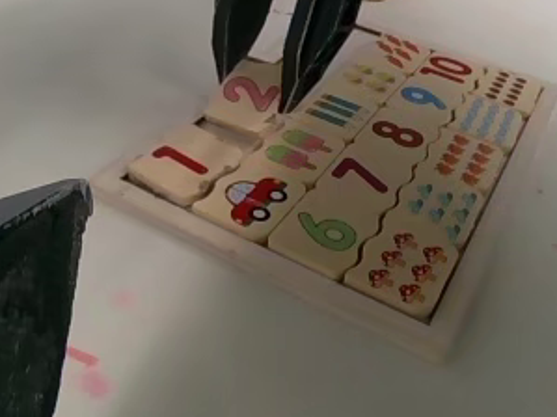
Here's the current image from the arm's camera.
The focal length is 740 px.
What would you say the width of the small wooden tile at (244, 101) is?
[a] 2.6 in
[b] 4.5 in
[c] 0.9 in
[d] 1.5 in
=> [c] 0.9 in
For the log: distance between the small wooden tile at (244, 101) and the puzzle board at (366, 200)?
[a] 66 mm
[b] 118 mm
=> [a] 66 mm
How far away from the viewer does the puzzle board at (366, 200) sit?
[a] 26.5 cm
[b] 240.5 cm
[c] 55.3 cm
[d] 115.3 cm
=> [a] 26.5 cm
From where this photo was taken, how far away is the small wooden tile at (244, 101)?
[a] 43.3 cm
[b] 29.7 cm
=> [b] 29.7 cm
